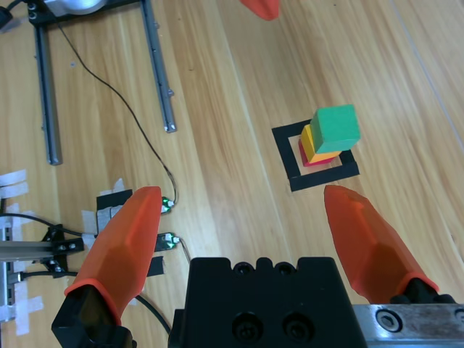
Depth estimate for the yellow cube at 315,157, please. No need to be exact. Approximately 36 centimeters
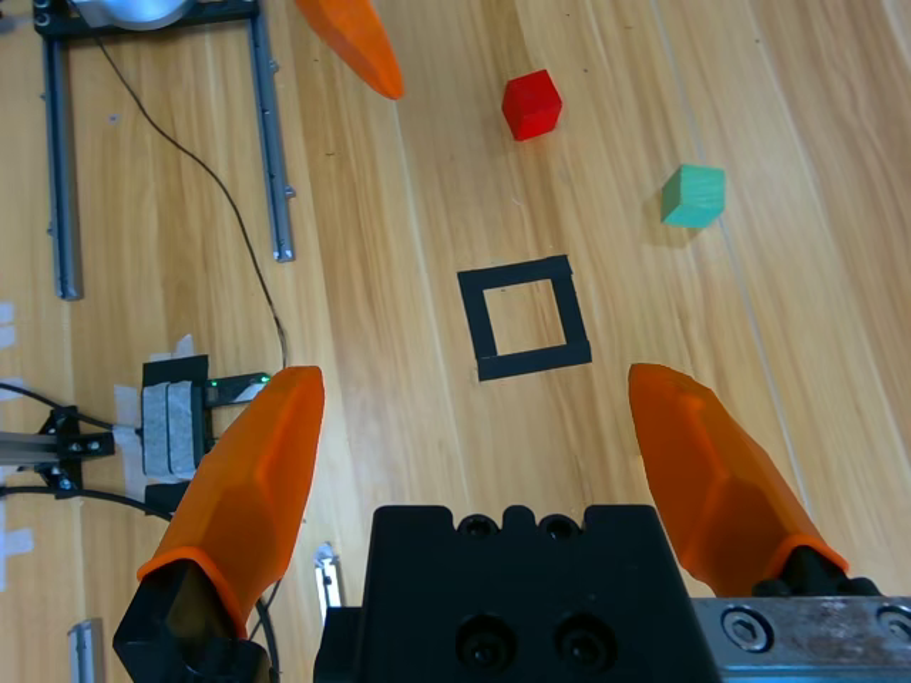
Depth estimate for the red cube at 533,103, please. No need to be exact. Approximately 50 centimeters
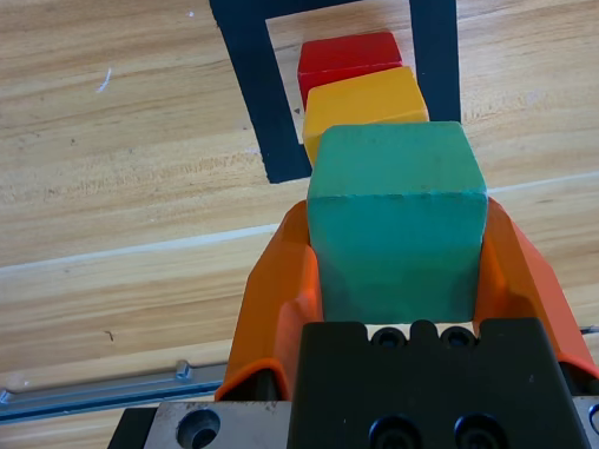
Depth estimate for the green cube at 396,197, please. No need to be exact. Approximately 10 centimeters
